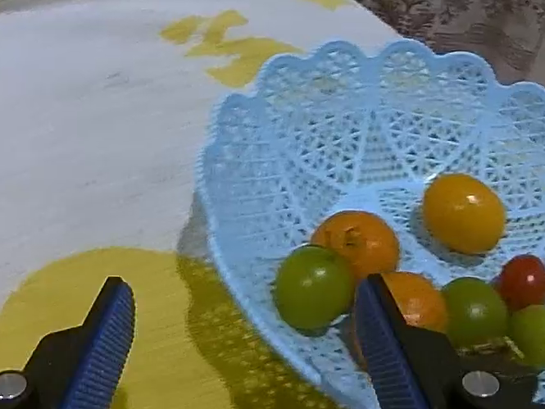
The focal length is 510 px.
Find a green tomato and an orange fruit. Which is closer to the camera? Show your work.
Green tomato: pixel (315, 280), depth ≈ 17.1 cm
Orange fruit: pixel (460, 210), depth ≈ 21.5 cm
Depths: 17.1 < 21.5
Closer: green tomato
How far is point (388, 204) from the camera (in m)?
0.251
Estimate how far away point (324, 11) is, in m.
0.394
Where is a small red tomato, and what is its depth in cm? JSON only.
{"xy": [524, 280], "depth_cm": 19.5}
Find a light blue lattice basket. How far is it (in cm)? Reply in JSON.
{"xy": [338, 129], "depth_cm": 26.4}
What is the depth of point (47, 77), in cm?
30.7
